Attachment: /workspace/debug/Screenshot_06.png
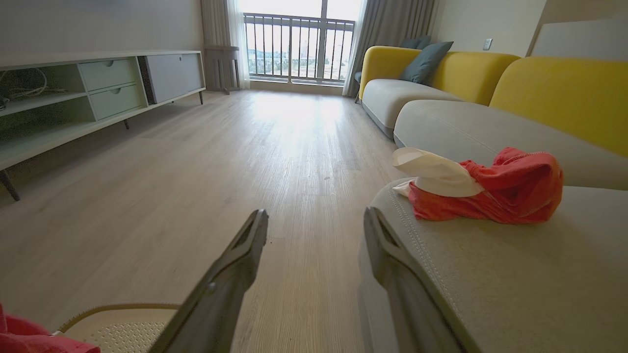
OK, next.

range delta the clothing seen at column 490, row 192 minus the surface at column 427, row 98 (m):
-1.29
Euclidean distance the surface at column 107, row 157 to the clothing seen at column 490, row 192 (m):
1.75
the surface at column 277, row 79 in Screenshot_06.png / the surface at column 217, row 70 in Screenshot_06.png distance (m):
0.89
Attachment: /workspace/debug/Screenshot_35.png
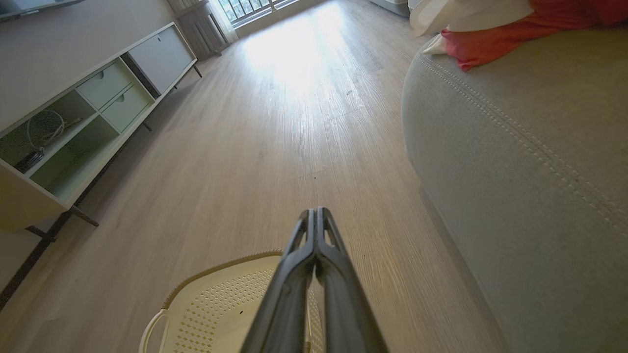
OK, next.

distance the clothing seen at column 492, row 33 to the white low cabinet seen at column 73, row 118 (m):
1.76
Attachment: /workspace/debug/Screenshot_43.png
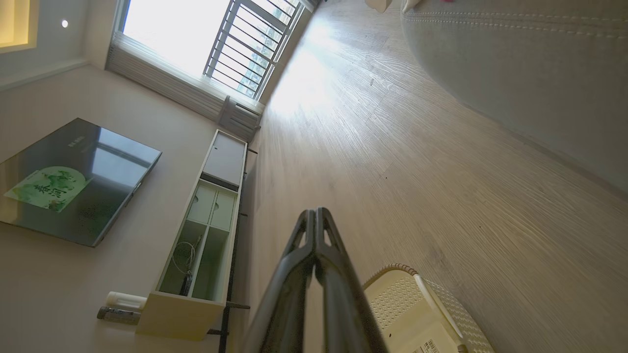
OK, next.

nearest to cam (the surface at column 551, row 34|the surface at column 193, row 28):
surface at column 551, row 34
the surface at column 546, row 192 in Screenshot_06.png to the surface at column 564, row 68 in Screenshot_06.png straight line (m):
1.31
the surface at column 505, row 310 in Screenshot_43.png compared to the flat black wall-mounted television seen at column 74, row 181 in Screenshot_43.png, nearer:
surface at column 505, row 310 in Screenshot_43.png
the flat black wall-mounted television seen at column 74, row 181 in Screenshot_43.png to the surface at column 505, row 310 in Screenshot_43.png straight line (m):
2.35
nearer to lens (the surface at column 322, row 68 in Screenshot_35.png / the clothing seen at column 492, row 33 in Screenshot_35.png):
clothing seen at column 492, row 33 in Screenshot_35.png
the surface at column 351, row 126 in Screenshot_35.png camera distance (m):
0.92
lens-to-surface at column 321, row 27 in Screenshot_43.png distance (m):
2.38
